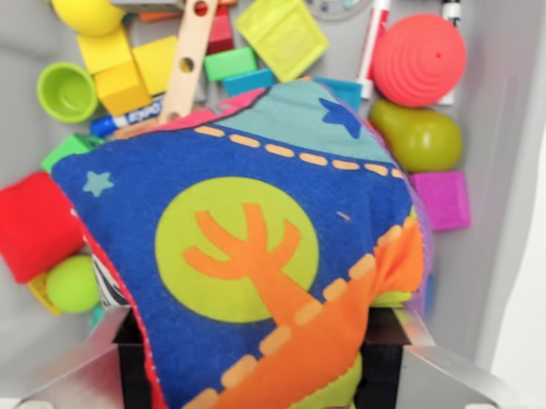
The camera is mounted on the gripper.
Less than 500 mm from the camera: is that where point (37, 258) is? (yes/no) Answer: Yes
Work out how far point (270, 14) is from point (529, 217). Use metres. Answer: 0.288 m
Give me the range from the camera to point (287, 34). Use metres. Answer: 0.378 m
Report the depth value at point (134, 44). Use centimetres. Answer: 43.6 cm
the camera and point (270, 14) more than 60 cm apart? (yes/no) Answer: No
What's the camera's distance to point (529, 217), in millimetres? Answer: 385 mm
